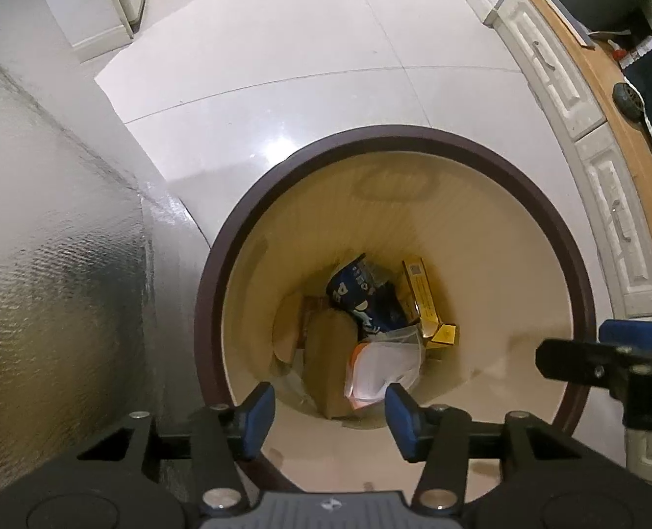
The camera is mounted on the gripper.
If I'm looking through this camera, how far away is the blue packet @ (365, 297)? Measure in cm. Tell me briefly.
The depth of the blue packet @ (365, 297) is 38.7cm.

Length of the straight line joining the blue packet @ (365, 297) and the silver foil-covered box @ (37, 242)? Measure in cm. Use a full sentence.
distance from the blue packet @ (365, 297) to the silver foil-covered box @ (37, 242) is roughly 31.0cm

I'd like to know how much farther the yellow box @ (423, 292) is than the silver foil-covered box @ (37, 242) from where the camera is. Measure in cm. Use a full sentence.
From the camera, the yellow box @ (423, 292) is more distant than the silver foil-covered box @ (37, 242) by 20.5cm.

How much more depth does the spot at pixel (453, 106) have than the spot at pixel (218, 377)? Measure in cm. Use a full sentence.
Along the optical axis, the spot at pixel (453, 106) lies beyond the spot at pixel (218, 377) by 65.6cm.

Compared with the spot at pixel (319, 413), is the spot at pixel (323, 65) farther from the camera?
yes

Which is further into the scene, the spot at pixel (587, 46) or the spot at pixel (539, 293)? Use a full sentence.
Out of the spot at pixel (587, 46) and the spot at pixel (539, 293), the one further from the camera is the spot at pixel (587, 46).

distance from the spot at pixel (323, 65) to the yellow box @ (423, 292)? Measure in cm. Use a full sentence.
Taking depth into account, the spot at pixel (323, 65) and the yellow box @ (423, 292) are 68.9cm apart.

